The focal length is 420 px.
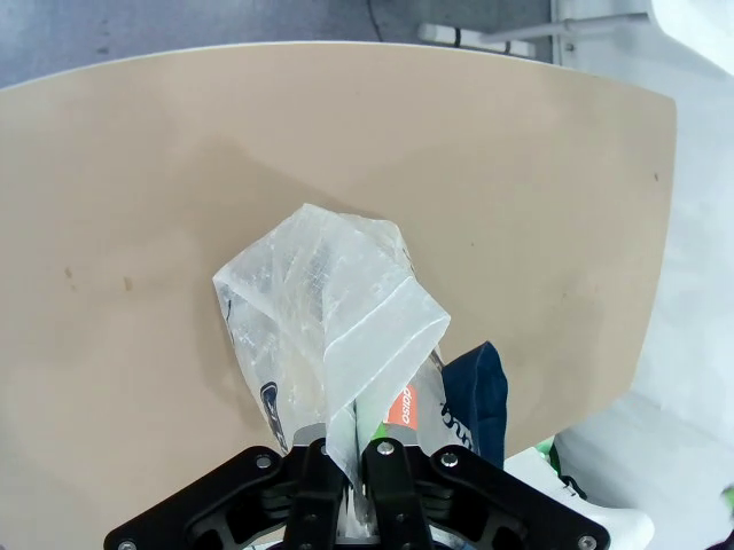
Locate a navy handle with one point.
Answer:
(477, 397)

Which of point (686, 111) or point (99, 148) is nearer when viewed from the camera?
point (99, 148)

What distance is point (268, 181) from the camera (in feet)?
1.125

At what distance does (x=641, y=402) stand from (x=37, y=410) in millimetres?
1761

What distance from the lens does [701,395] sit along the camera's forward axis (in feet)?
3.416

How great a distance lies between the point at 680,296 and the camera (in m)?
1.110

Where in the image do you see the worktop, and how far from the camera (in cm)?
[150,171], 30.0 cm

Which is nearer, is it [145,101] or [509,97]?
[145,101]

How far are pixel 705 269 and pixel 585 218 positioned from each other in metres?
0.928

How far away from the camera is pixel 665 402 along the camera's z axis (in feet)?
3.904

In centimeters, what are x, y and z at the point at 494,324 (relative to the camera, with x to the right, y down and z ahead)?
(17.4, 5.2, 50.8)

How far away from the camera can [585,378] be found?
65.6 cm

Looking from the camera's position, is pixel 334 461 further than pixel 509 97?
No

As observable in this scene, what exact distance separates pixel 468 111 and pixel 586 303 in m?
0.368

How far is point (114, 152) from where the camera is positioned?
0.282 metres

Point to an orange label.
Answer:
(401, 408)

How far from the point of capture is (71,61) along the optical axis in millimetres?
848

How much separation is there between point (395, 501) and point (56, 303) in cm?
34.6

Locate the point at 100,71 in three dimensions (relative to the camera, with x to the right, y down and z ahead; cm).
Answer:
(-20.3, -16.7, 25.3)

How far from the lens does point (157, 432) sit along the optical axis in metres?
0.369

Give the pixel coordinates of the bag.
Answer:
(327, 332)
